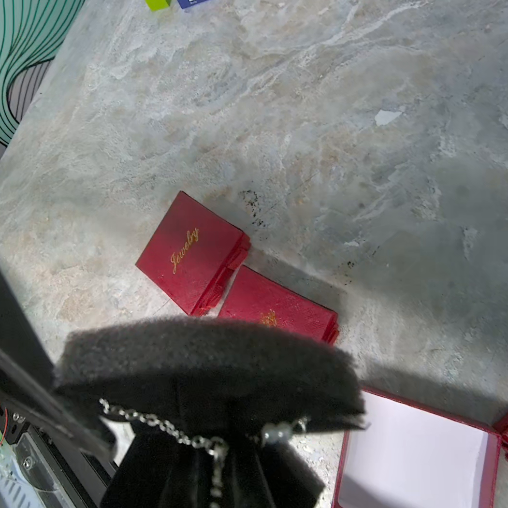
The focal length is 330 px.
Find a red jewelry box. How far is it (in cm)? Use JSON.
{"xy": [195, 251], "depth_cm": 29.9}
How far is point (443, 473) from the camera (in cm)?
21.8
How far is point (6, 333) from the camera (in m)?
0.11
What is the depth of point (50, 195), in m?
0.47
